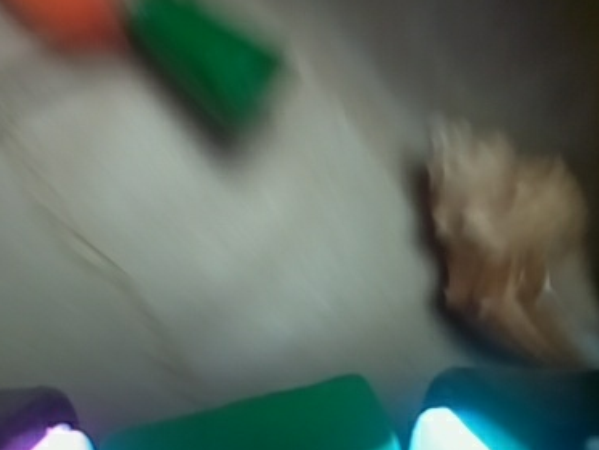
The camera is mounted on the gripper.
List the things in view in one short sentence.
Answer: There is a crumpled tan object, a green object beside something orange, a pale surface, and green and dark gripper parts with bright lights.
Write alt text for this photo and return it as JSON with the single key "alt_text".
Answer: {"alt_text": "Blurry close-up of a pale surface with a crumpled tan object on the right, a green and orange object at the top left, and gripper parts with glowing lights along the bottom edge."}
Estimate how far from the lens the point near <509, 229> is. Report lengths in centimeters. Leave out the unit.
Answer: 12.1
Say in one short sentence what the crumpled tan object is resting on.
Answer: The crumpled tan object is resting on a pale grey surface.
